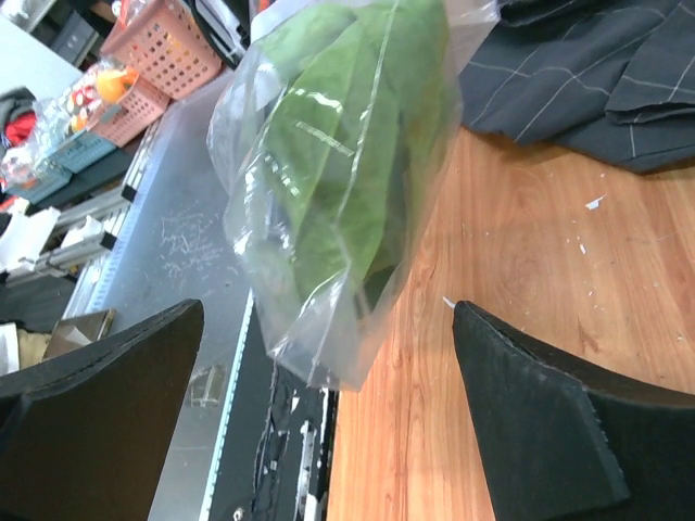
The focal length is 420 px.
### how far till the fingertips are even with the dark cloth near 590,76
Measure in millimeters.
263 millimeters

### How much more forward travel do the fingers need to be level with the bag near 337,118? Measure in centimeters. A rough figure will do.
3 centimeters

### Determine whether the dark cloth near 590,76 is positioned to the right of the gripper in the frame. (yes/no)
Yes

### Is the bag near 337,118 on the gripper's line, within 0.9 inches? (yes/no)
No

